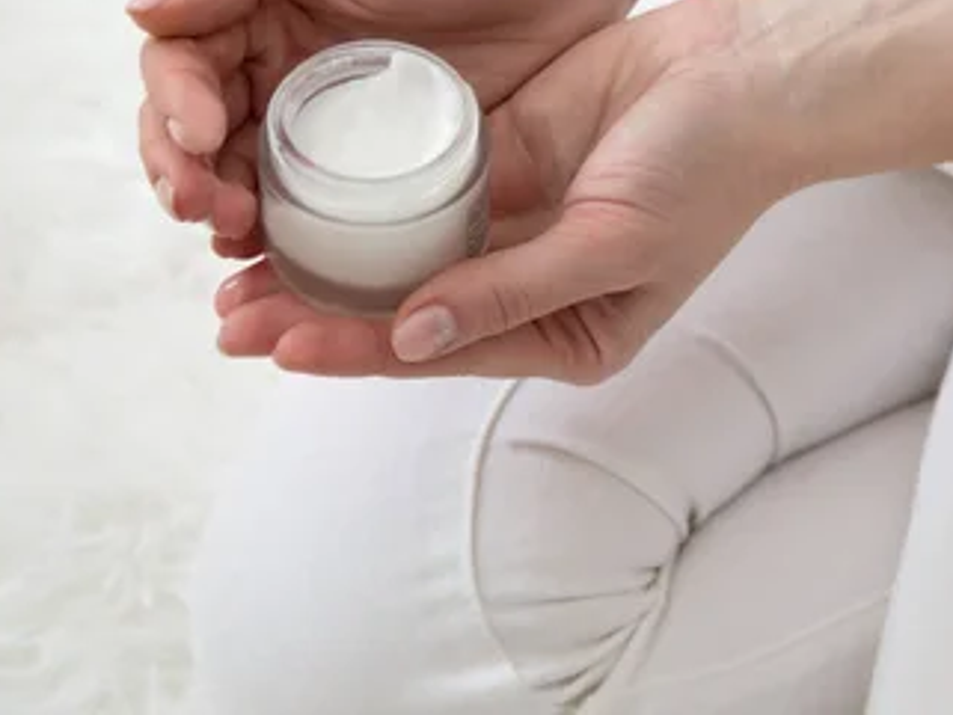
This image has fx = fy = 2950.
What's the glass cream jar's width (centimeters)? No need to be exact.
Around 6 cm, I'd say.
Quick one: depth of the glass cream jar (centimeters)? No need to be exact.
Close to 80 cm.
